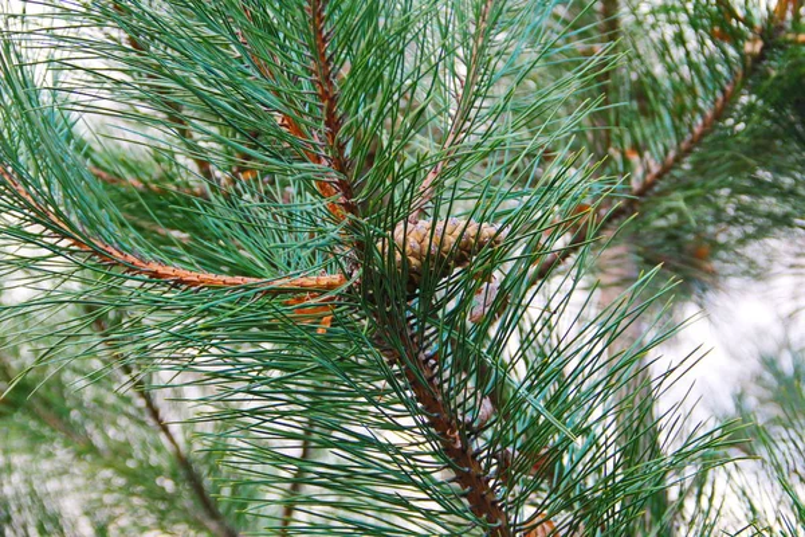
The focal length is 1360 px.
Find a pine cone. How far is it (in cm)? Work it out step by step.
Location: (439, 246)
Edge pixels: (384, 255), (503, 234)
Apparent size = √((503 - 384)² + (255 - 234)²) = 121 px
Real size ≈ 6.0 cm
Distance = focal length × real size / apparent size = 1360 × 6.0 / 121 = 67.4 cm
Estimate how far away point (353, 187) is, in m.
0.674
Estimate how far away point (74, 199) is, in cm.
71.6
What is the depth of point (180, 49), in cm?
65.6
